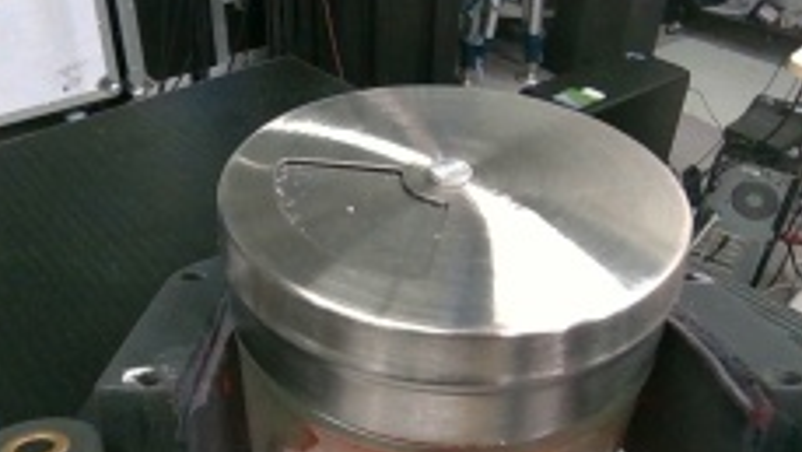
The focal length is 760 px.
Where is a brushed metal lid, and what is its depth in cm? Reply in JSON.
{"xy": [457, 226], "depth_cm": 6.7}
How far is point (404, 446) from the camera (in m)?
0.064
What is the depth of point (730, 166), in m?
1.425
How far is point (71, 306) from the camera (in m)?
0.219
